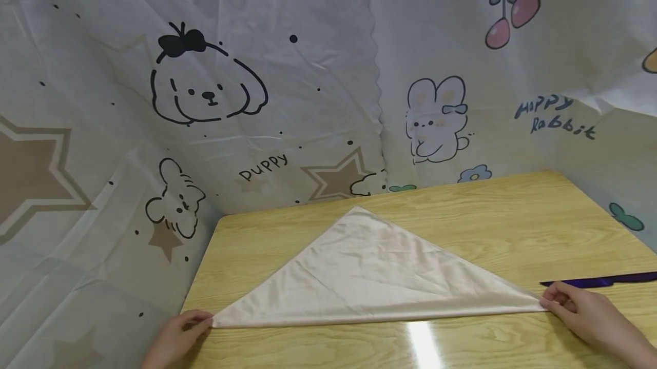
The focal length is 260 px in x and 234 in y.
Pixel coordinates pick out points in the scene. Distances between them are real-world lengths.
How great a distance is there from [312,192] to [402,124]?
1.051ft

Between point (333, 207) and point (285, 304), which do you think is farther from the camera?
point (333, 207)

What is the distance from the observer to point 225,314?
1.801ft

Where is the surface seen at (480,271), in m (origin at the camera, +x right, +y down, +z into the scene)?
(0.304, 0.200, 0.529)

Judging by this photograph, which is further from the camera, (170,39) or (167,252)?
(167,252)

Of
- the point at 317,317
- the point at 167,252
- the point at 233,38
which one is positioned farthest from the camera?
the point at 167,252

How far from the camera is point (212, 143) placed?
59.6cm

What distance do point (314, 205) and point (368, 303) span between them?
0.350 m

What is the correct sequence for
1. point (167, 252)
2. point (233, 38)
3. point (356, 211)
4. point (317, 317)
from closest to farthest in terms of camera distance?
point (233, 38), point (317, 317), point (167, 252), point (356, 211)

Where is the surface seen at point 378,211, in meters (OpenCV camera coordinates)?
(0.122, 0.083, 0.706)

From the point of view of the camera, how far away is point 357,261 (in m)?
0.600

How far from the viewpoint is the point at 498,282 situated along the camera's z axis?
508mm

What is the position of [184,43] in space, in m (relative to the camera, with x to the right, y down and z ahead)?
(-0.257, -0.270, 0.439)

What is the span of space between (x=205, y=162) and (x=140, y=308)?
0.368 m

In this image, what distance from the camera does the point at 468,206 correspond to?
0.669 m

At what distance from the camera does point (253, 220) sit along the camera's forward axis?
2.511 ft

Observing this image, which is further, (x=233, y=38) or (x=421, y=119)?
(x=421, y=119)

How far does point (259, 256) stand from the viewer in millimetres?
660

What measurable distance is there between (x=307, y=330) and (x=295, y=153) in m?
0.425

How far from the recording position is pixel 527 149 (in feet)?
2.147

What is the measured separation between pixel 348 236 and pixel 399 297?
202 mm

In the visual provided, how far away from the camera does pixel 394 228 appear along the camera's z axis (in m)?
0.651

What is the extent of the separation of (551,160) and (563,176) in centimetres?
6.0
